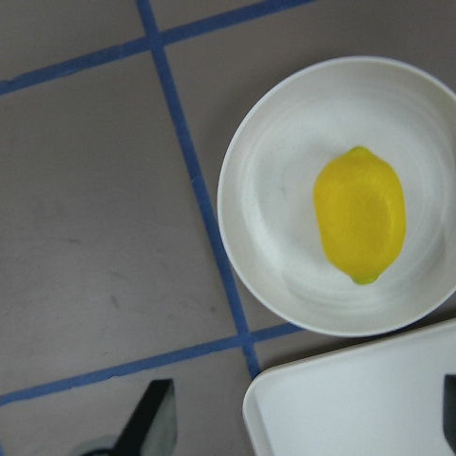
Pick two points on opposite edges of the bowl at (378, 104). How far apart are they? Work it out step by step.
Physical span ≈ 20.2 cm
Edges: (356, 56), (356, 335)
Span in pixels = 335 - 56 = 279 px
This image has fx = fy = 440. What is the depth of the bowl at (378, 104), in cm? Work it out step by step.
Distance = focal length × physical span / span in pixels = 440 × 20.2 / 279 = 31.9 cm
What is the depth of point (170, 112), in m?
0.330
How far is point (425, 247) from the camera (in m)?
0.342
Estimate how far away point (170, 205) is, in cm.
34.4
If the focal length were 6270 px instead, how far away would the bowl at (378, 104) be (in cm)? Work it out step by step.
Distance = focal length × physical span / span in pixels = 6270 × 20.2 / 279 = 454.0 cm
